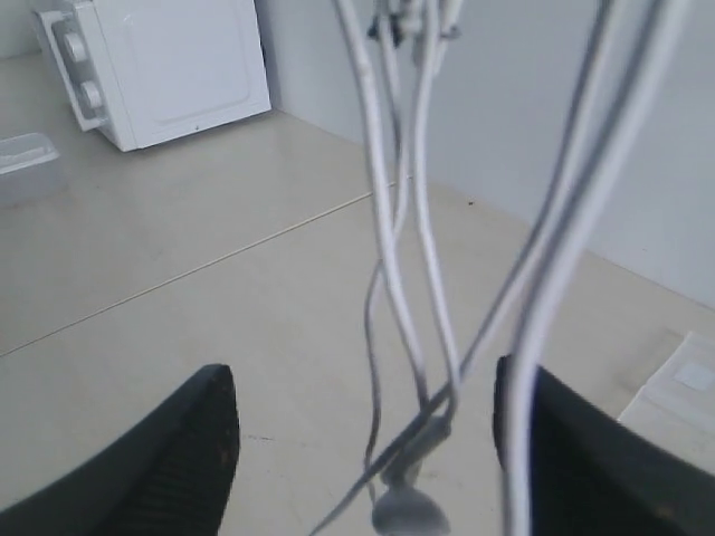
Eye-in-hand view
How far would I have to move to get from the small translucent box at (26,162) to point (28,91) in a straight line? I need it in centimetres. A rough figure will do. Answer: 60
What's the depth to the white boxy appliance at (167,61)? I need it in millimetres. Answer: 928
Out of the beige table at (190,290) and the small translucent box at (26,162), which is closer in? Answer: beige table
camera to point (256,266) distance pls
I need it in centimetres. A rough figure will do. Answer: 68
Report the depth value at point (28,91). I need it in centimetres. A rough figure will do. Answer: 131
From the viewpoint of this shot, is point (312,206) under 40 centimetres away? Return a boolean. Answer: false
